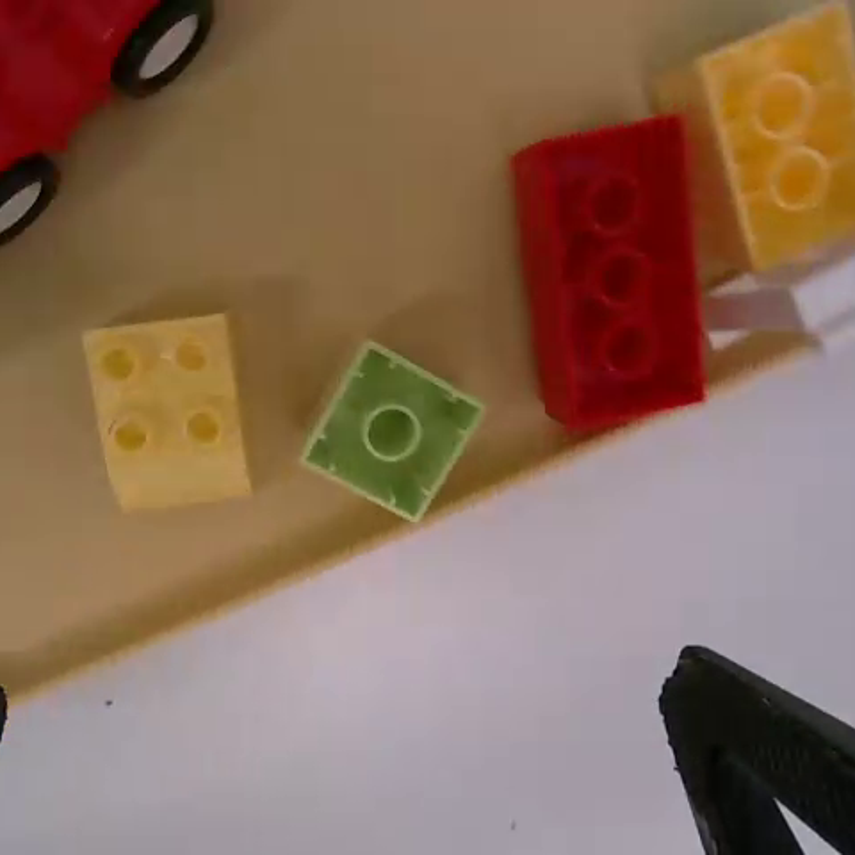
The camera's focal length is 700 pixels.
If this image loads line by line from the bottom up, which of the brighter yellow block at (791, 134) or the red block at (615, 275) appears on screen first?
a) the red block
b) the brighter yellow block
Answer: a)
Seen from the wrist camera, if a straight sideways move brings the gripper against the brighter yellow block at (791, 134), which side of the brighter yellow block at (791, 134), right or left, gets touched?
a) left
b) right
Answer: a)
To drag a selection box from the center of the red block at (615, 275) to the center of the small green block at (390, 431) in top-origin pixel coordinates, would the y displacement be negative or positive?
a) positive
b) negative
Answer: a)
If the red block at (615, 275) were reflected across the gripper in the camera view, which side of the gripper would it end up on, left or right?
a) right
b) left
Answer: b)
If the pale yellow block at (168, 412) were pushed to the left in the image, would it end up nearer the photo's centre?
a) yes
b) no
Answer: b)
